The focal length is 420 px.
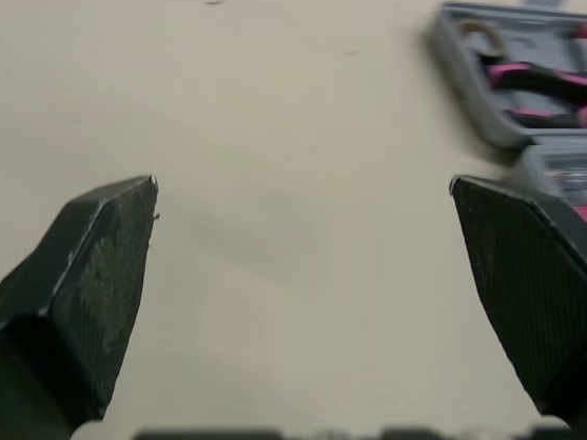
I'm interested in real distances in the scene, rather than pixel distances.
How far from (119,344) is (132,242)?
19mm

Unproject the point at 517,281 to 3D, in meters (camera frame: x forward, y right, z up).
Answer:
(0.072, 0.039, -0.011)

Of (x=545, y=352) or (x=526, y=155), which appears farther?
(x=526, y=155)

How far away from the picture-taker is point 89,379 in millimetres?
61

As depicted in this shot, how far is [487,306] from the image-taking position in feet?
0.27

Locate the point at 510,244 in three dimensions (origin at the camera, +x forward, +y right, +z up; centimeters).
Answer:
(7.5, 3.9, -0.4)

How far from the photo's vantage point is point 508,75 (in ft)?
0.93

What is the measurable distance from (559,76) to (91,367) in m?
0.34

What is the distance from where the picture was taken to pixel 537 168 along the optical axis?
9.38 inches

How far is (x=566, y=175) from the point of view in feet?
0.81

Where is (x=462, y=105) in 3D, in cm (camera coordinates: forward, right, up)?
(27.6, 11.2, 7.6)

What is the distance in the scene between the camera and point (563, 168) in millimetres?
249

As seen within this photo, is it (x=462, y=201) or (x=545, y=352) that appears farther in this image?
(x=462, y=201)

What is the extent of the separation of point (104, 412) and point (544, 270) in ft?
0.24

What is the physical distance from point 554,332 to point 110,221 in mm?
73

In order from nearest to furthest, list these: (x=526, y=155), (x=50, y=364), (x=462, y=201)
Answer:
(x=50, y=364) → (x=462, y=201) → (x=526, y=155)

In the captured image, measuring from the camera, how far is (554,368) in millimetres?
64

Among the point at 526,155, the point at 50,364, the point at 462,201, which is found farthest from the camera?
the point at 526,155

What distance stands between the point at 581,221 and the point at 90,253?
77 millimetres

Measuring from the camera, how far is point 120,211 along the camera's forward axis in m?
0.07

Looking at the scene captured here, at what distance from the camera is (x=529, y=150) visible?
247 mm
